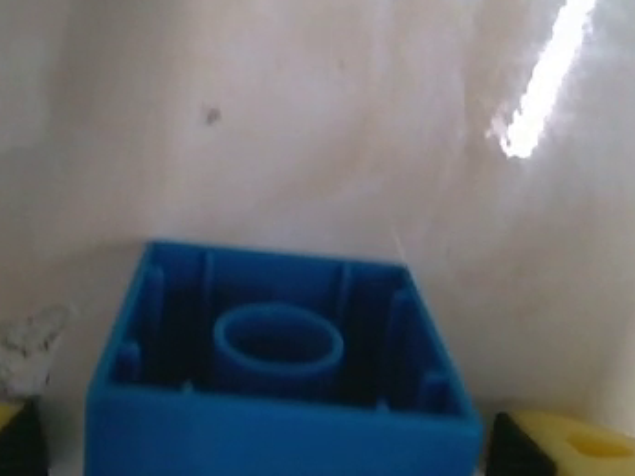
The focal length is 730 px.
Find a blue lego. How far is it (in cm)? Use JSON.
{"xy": [283, 427], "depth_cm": 5.6}
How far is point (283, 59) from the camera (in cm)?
8.0
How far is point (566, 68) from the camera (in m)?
0.080
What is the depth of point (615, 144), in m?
0.082
